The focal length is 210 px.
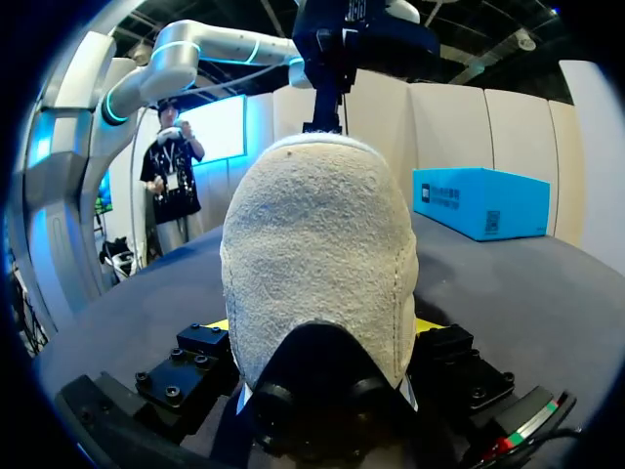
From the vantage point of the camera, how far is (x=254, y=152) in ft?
5.88

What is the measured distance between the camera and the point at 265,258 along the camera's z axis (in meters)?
0.06

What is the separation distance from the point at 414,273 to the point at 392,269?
15 millimetres

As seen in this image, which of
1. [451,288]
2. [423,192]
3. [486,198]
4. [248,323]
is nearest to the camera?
[248,323]

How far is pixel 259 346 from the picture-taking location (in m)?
0.06

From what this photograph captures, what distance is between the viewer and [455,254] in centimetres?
27.4

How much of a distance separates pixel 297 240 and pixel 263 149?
2045mm

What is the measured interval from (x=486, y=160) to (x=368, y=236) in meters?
2.16

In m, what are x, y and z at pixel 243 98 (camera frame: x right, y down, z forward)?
(-0.799, -1.384, 1.531)

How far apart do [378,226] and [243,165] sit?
2063mm

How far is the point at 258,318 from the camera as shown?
0.06m

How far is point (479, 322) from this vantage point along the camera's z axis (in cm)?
12.9

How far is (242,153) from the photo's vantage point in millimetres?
1722

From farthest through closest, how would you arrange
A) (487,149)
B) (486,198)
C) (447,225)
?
(487,149)
(447,225)
(486,198)

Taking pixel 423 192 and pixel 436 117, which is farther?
pixel 436 117

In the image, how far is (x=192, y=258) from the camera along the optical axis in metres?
0.32

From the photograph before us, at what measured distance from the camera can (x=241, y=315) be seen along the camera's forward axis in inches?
2.54

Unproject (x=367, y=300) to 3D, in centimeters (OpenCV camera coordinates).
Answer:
(1.3, 1.9, 6.2)

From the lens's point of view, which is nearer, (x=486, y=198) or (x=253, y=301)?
(x=253, y=301)

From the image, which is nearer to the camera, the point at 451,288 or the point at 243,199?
the point at 243,199

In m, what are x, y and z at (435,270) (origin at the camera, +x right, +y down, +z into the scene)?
(0.140, 0.038, 0.235)

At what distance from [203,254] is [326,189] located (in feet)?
1.19

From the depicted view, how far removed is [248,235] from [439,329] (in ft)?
0.29
